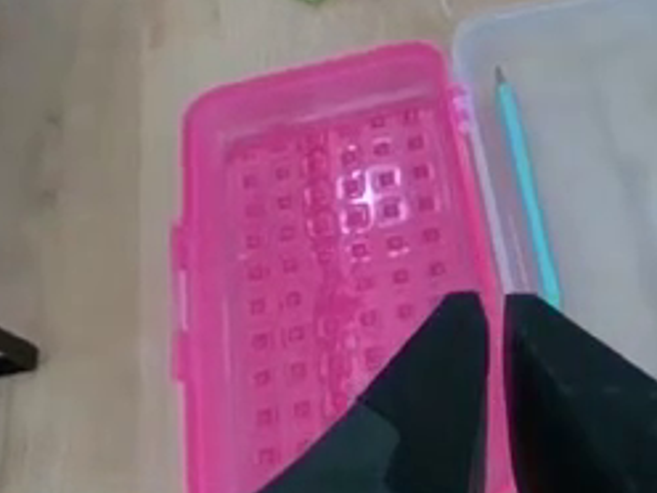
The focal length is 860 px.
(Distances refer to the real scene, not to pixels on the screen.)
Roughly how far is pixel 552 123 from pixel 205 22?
0.692ft

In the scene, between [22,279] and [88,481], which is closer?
[88,481]

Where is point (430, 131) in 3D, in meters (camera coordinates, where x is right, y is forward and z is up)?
(0.051, 0.414, 0.057)

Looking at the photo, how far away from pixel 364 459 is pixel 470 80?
0.35 meters

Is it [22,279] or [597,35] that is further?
[22,279]

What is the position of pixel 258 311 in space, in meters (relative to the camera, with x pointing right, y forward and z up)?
(-0.031, 0.400, -0.029)

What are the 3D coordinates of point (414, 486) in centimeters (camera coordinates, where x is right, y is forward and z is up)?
(0.6, 6.2, -1.7)

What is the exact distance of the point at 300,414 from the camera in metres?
0.37

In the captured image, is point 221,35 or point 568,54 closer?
point 568,54

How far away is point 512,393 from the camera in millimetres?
98

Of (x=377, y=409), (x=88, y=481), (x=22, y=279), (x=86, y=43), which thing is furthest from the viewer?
(x=86, y=43)

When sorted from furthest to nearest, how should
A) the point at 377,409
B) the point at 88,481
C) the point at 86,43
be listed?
the point at 86,43, the point at 88,481, the point at 377,409

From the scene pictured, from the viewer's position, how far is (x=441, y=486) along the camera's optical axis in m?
0.06

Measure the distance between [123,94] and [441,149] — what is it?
18.9 centimetres

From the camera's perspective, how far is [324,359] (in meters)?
0.38

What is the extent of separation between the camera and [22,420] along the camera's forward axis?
419mm

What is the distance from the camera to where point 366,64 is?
16.24 inches

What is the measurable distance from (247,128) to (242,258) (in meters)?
0.07

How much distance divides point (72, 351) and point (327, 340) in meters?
0.13

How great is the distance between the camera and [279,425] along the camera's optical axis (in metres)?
0.38

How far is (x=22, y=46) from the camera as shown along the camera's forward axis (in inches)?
20.66

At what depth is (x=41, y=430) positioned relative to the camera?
41.3cm

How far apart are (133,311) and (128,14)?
19.0cm
